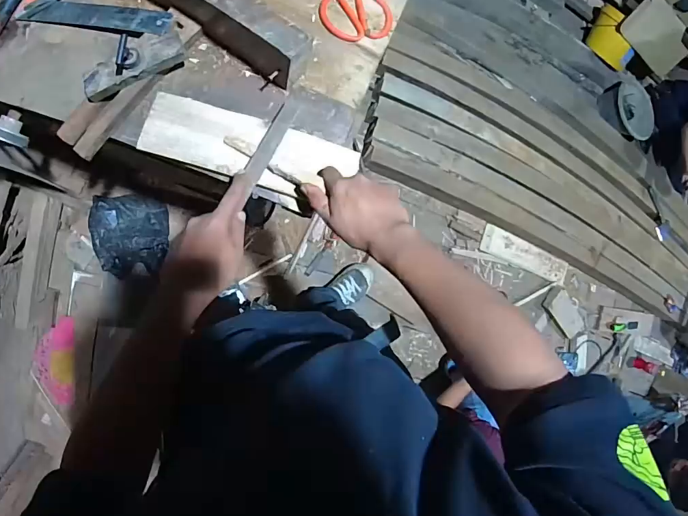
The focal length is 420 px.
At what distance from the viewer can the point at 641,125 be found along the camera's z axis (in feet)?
4.932

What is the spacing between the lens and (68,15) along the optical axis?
45.9cm

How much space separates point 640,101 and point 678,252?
2.561ft

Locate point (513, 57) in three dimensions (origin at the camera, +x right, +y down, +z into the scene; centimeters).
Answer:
(74.3, -85.7, 154.7)

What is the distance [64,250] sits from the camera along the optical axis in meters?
1.109

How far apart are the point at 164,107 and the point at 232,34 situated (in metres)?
0.142

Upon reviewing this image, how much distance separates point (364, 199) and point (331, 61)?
0.240m

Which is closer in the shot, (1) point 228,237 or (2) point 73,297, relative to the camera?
(1) point 228,237

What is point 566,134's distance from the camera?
1586mm

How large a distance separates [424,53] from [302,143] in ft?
3.789

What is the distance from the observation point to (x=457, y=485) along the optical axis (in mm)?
225

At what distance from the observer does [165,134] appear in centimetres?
49.6

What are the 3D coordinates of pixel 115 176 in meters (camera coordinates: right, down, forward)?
(-0.696, -0.270, 1.152)

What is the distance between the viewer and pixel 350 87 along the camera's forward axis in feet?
1.871

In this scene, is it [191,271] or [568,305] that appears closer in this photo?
[191,271]

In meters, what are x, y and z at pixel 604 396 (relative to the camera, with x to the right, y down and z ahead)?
(0.193, 0.092, 0.250)

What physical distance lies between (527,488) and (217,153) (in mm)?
494

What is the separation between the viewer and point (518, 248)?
61.71 inches

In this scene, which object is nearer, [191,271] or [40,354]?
[191,271]

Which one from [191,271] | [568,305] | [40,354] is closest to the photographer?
[191,271]

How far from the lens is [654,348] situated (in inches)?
71.86

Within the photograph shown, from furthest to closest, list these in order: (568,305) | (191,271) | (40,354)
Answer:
1. (568,305)
2. (40,354)
3. (191,271)

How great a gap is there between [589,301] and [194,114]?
6.007 ft
